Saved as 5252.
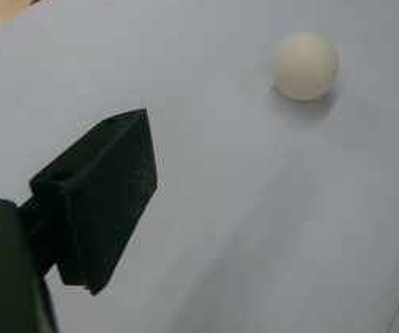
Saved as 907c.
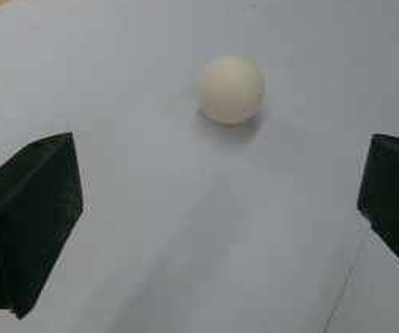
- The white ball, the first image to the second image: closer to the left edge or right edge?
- left edge
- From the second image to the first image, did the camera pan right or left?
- left
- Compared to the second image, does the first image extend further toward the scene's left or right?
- left
